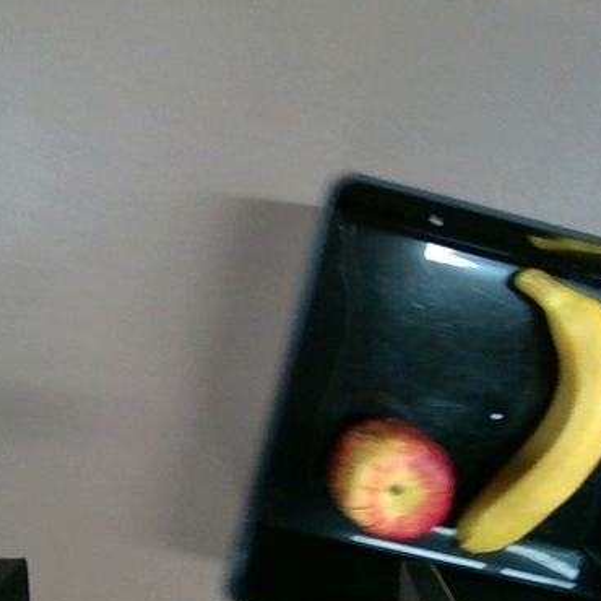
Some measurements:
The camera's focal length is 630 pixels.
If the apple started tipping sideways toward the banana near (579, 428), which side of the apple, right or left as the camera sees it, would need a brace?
right
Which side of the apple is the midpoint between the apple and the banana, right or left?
right
